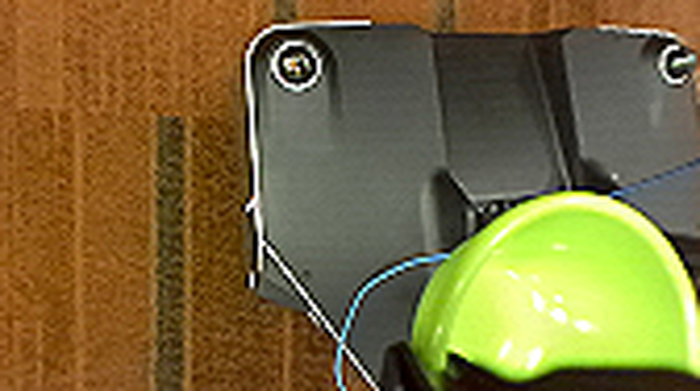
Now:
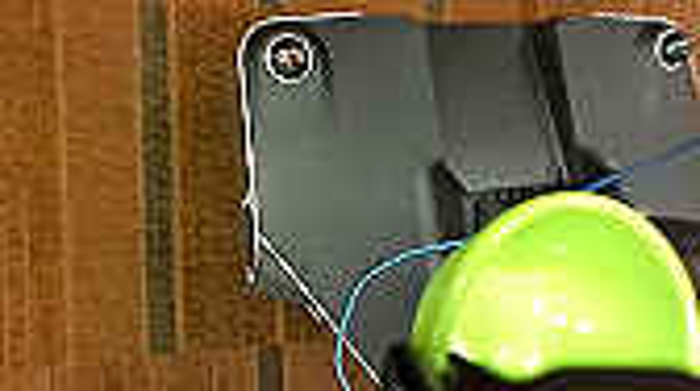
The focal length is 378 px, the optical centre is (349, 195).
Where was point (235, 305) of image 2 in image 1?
out of view
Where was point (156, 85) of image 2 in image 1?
[171, 198]
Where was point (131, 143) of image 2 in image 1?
[145, 256]
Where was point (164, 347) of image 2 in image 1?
out of view
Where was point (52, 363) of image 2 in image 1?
out of view
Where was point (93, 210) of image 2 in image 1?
[107, 321]
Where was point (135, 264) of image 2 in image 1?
[146, 373]
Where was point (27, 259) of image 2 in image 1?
[41, 372]
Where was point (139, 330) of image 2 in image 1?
out of view
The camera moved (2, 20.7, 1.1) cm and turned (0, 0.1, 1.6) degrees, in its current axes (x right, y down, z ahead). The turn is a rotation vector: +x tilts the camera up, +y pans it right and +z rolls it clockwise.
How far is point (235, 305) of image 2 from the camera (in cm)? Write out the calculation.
In image 1: out of view, so can't triangulate
Estimated depth ≈ 68.7 cm
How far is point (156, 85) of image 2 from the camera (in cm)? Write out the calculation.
In image 1: (171, 198)
Lens distortion: small
With the camera's turn undone = (171, 198) rotated by (0, -0.1, -1.6) degrees = (170, 203)
Shift in y = 203 − 85 = 118 px
Pixels from centre = 203 − 195 = 8 px
Depth = (focal length × move down − pixels from centre × move ahead) ÷ shift = (378 × 20.7 − 8 × 1.1) ÷ 118 = (7824.6 − 8.8) ÷ 118 = 7815.8 ÷ 118 = 66.2 cm
